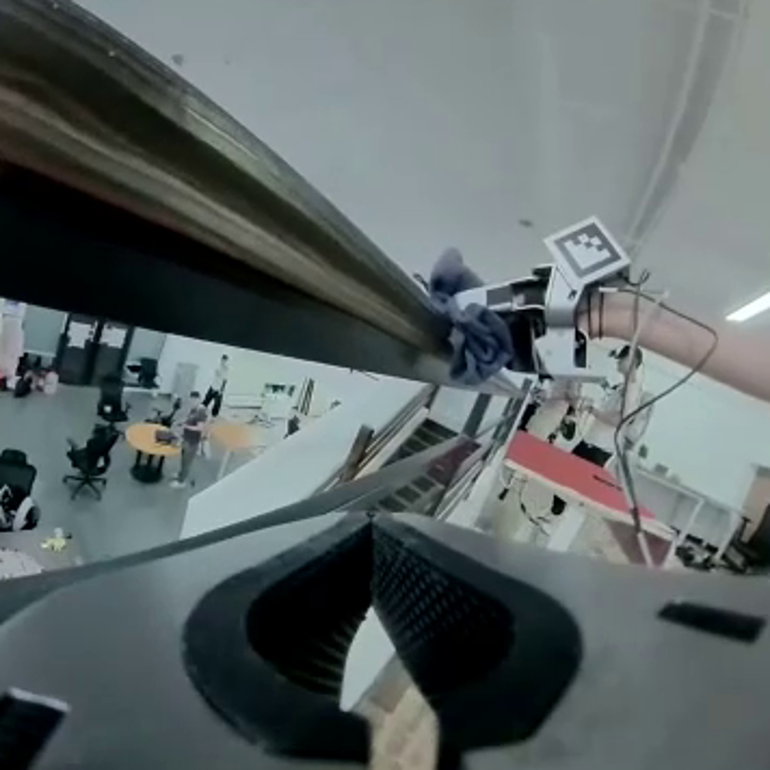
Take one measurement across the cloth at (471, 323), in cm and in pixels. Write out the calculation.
Real size ~ 16.2 cm
Endpoints: (451, 249), (486, 378)
Size in pixels = sqrt((486 - 451)**2 + (378 - 249)**2) = 134 px
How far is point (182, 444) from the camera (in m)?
5.334
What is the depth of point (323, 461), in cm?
361.7
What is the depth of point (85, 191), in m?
0.097
